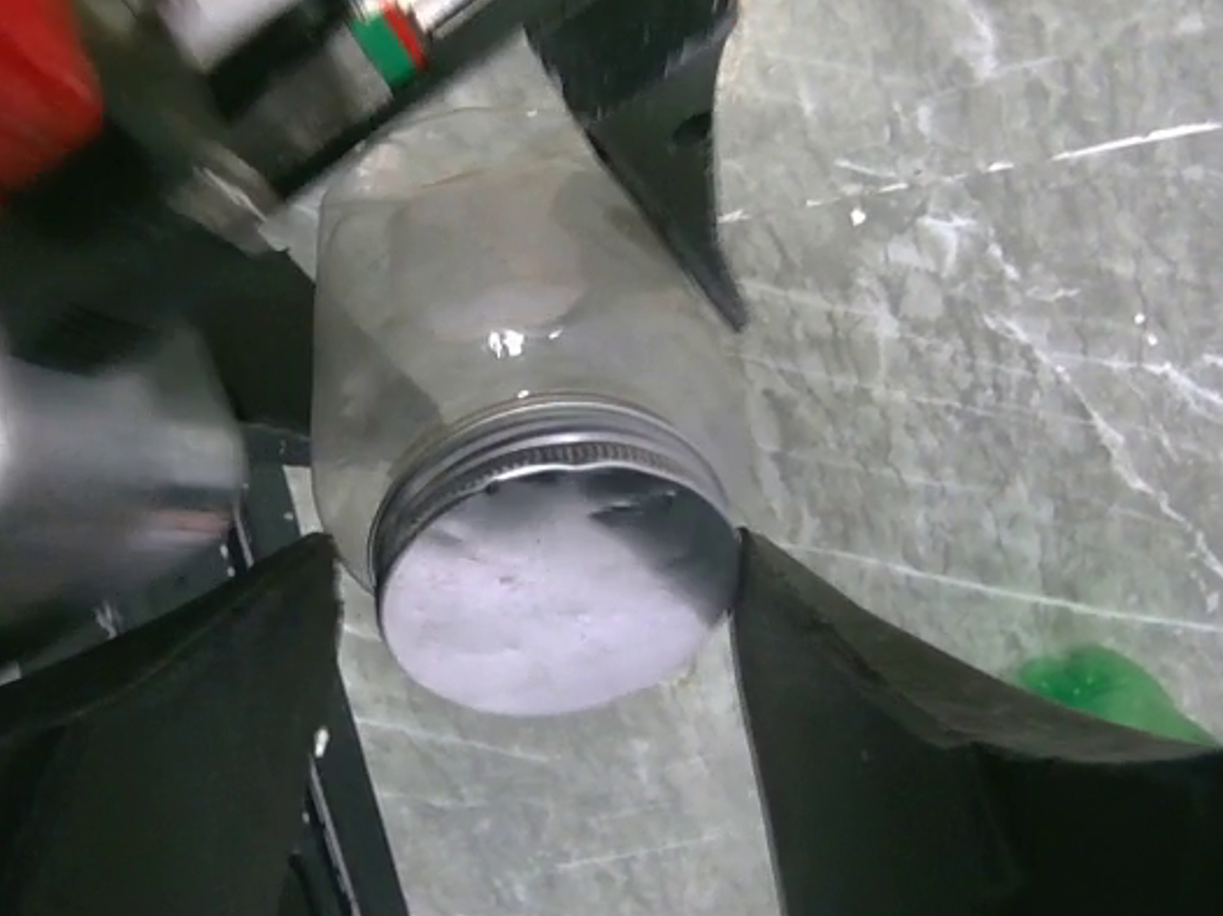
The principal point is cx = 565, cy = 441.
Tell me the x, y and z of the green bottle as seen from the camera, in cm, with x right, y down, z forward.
[22.2, 10.1, 37.4]
